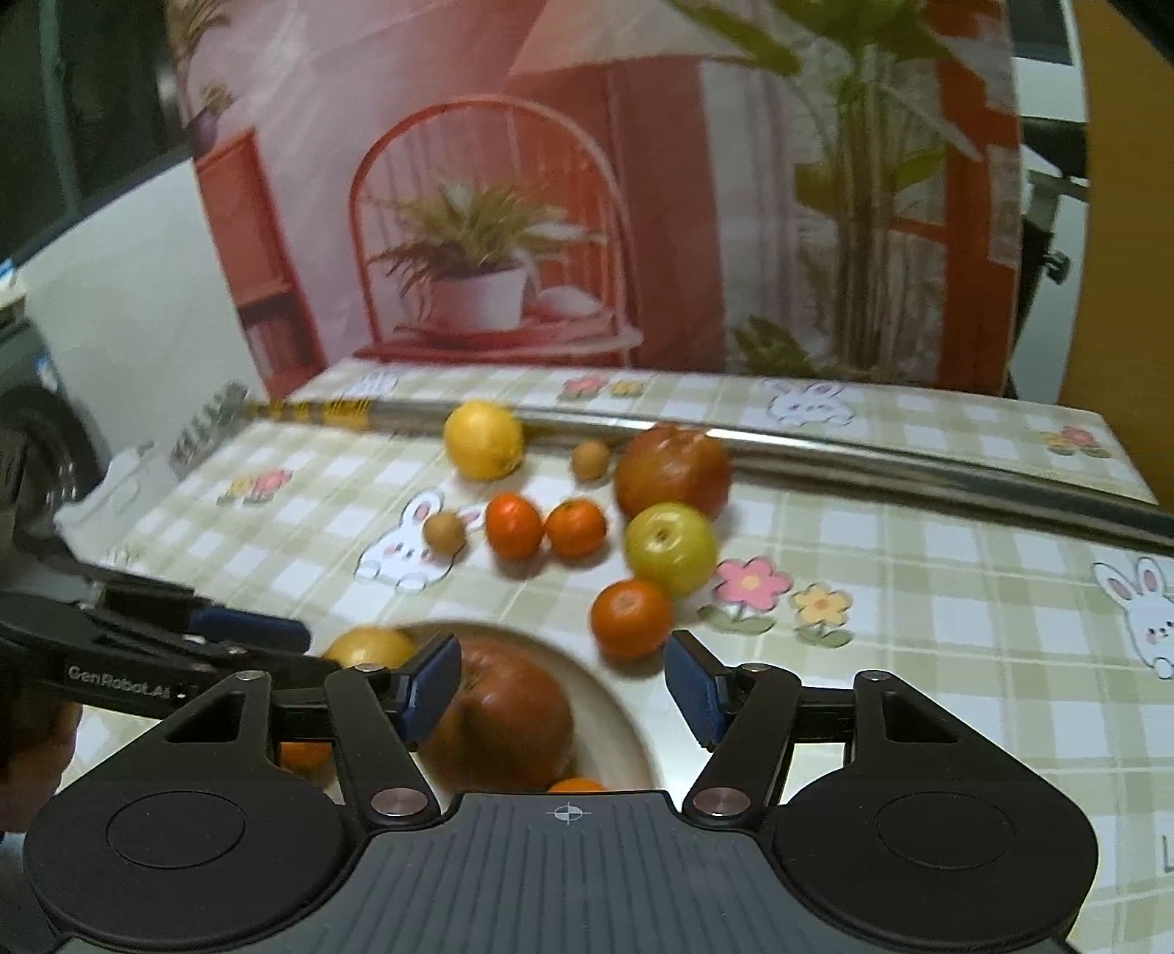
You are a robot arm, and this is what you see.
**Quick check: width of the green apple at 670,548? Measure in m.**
0.047 m.

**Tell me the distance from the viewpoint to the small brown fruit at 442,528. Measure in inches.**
12.7 in.

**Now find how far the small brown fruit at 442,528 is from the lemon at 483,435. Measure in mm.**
75 mm.

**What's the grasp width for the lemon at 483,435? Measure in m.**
0.055 m.

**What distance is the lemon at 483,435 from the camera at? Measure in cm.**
36.1 cm.

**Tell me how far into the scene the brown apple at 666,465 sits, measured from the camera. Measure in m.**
0.286 m.

